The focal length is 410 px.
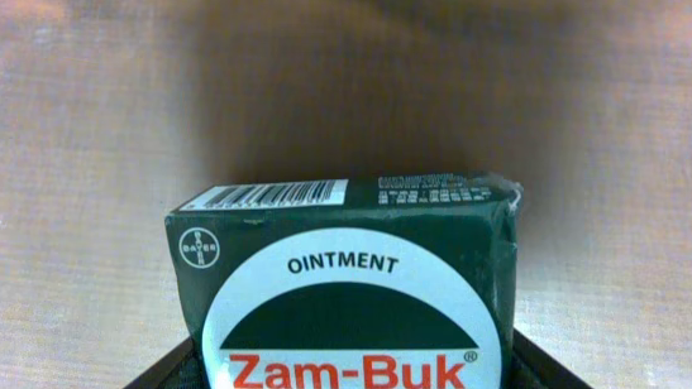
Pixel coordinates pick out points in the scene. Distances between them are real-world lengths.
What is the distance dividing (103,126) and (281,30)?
1.91 inches

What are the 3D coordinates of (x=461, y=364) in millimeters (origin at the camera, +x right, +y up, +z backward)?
(20, -30, -71)

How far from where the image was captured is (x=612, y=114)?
0.090 m

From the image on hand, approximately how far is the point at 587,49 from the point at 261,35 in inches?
2.70

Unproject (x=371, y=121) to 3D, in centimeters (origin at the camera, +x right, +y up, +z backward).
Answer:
(0.6, 1.6, -9.3)

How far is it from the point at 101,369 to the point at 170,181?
0.067 m

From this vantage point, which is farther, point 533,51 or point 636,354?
point 636,354

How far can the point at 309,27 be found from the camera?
87 millimetres

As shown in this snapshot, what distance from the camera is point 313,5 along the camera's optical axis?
86 mm

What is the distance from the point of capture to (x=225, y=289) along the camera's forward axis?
0.072 metres

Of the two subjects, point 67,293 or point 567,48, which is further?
point 67,293

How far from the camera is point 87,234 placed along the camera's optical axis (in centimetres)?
10.7

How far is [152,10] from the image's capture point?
0.088 metres

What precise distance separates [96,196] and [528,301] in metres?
0.114

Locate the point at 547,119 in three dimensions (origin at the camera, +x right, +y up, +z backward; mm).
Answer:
(44, 17, -91)

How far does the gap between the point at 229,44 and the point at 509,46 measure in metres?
0.059

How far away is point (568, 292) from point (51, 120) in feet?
0.442

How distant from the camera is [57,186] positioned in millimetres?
103

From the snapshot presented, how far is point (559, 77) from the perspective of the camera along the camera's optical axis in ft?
0.288

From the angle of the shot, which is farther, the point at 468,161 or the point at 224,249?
the point at 468,161

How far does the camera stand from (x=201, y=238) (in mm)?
71
